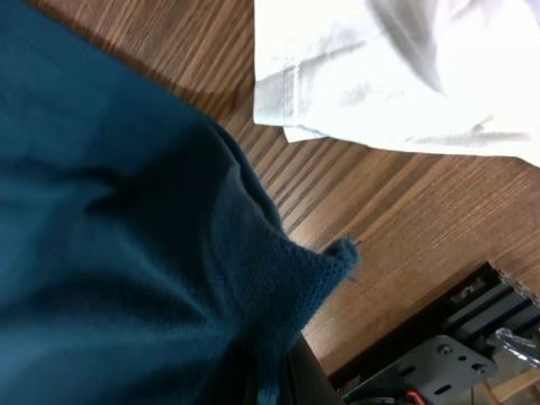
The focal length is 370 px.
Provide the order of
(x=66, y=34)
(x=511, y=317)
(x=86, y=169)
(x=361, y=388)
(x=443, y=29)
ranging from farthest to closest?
1. (x=361, y=388)
2. (x=511, y=317)
3. (x=86, y=169)
4. (x=66, y=34)
5. (x=443, y=29)

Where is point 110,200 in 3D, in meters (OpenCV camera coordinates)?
(-0.094, -0.001, 0.217)

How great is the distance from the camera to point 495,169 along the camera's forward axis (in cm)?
20.8

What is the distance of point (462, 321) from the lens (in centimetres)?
25.1

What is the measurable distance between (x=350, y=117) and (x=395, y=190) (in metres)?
0.061

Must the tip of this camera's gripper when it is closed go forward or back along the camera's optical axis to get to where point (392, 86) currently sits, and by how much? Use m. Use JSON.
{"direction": "forward", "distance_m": 0.080}

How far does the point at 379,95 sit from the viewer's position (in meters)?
0.177

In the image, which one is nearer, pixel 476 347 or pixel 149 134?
pixel 149 134

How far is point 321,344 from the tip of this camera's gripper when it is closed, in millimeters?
222

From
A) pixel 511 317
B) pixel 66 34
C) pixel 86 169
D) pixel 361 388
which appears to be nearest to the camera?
pixel 66 34

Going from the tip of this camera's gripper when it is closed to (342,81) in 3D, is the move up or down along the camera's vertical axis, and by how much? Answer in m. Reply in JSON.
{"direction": "up", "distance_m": 0.092}

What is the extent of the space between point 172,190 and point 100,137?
5.0cm

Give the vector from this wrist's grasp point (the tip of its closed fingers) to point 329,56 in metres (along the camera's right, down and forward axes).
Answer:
(0.026, -0.102, 0.074)

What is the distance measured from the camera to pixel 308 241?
0.241 meters

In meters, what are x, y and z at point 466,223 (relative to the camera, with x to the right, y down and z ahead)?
(0.124, 0.013, 0.228)

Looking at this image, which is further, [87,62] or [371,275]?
[371,275]

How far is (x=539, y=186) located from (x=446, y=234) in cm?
5.9

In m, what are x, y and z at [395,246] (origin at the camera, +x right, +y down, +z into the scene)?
(0.083, 0.029, 0.241)

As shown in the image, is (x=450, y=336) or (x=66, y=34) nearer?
(x=66, y=34)

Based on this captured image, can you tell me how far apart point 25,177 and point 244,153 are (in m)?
0.129

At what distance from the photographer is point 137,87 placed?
0.621 ft

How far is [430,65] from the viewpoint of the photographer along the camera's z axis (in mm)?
164

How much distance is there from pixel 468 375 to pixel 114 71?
0.311 metres

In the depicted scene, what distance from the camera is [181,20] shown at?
17.3cm

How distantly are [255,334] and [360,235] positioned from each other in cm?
16.9

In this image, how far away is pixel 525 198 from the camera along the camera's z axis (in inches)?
8.55

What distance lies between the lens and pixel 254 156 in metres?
0.210
